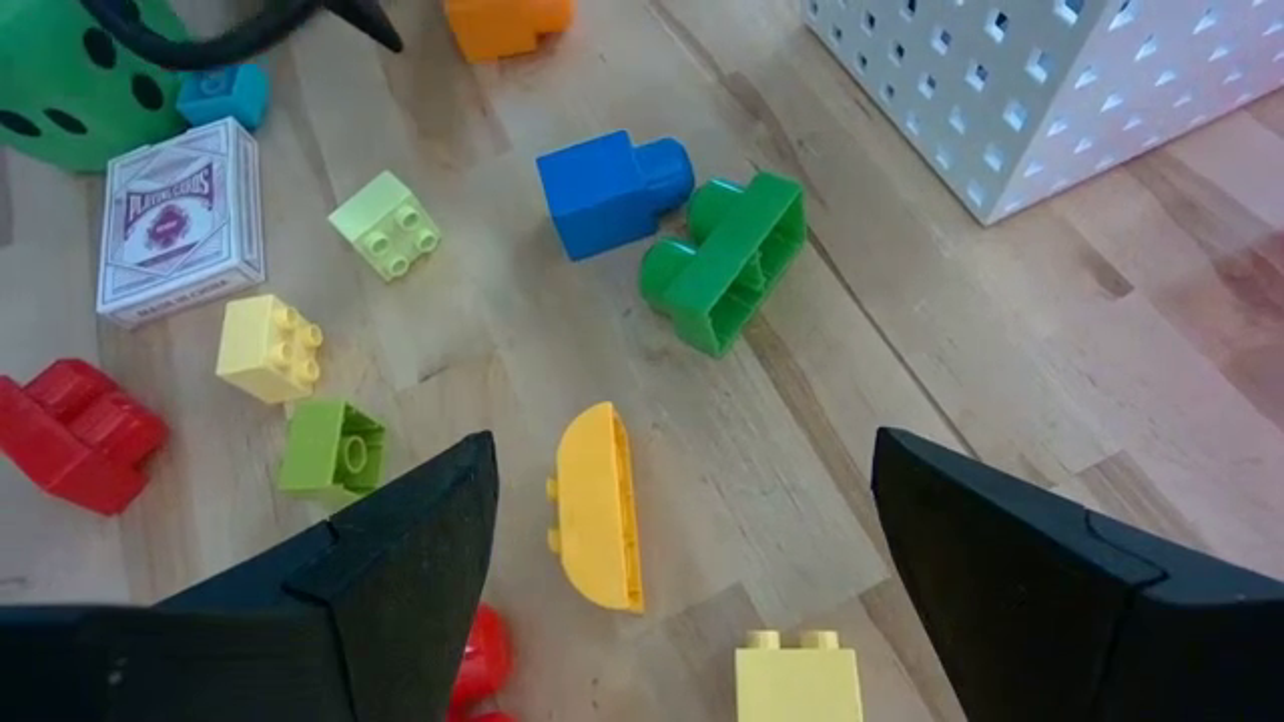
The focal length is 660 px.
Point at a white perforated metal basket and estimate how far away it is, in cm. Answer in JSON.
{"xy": [1032, 89], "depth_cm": 19.8}
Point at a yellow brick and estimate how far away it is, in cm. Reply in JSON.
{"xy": [269, 341], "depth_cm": 24.6}
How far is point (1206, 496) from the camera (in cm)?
20.3
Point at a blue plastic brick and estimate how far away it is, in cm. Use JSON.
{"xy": [616, 183], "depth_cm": 25.0}
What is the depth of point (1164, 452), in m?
0.21
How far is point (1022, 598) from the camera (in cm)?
7.2
